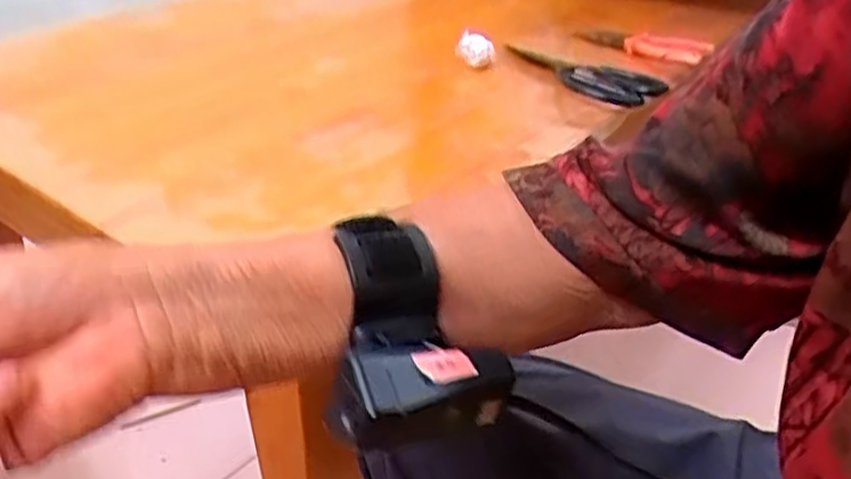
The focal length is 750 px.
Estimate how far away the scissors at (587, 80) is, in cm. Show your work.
Edges: (507, 48), (668, 85)
True size across the line of sight: about 16.1 cm
Size in pixels = sqrt((668 - 507)^2 + (85 - 48)^2) = 165 px
Distance from the camera = focal length * true size / size in pixels = 750 * 16.1 / 165 = 73.2 cm
